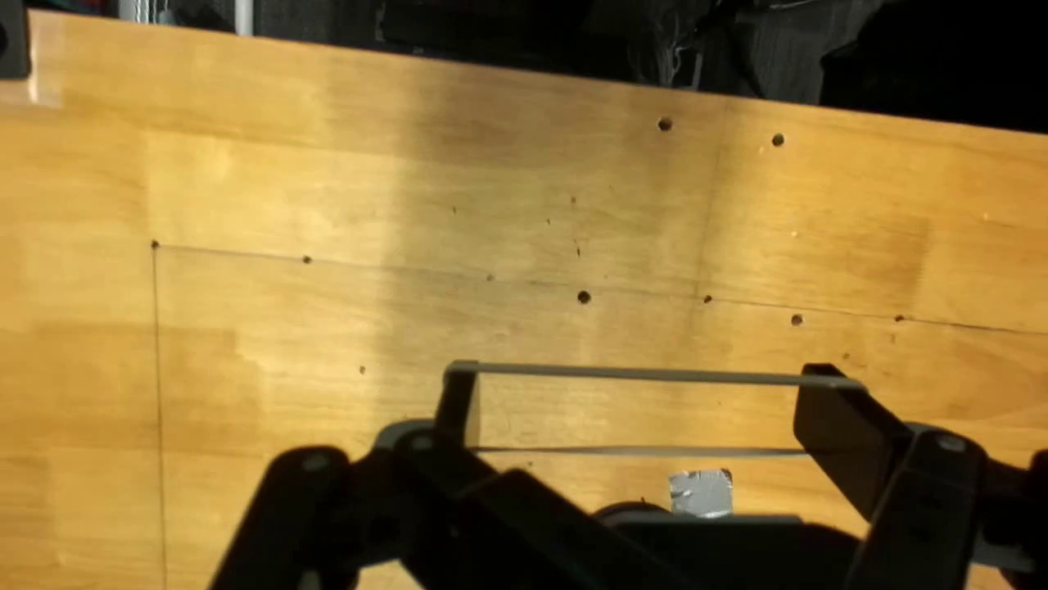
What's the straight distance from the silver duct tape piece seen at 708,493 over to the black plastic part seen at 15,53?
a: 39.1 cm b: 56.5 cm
b
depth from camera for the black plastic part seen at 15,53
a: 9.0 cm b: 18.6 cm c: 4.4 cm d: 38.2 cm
d
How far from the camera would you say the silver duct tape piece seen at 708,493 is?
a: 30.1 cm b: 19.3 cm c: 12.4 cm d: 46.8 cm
d
